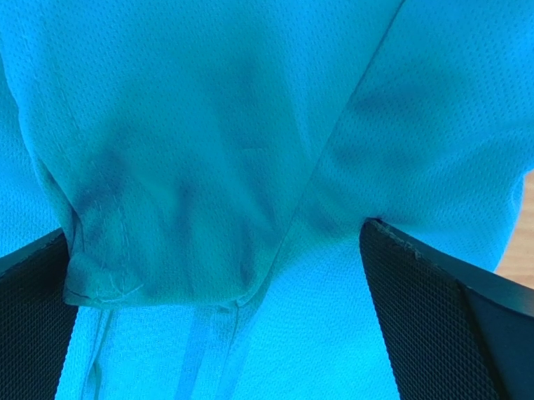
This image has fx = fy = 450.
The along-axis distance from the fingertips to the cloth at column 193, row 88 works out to 0.021 m.
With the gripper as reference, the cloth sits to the left.
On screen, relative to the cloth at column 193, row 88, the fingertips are lower.
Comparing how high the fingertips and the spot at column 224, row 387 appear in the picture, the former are higher.
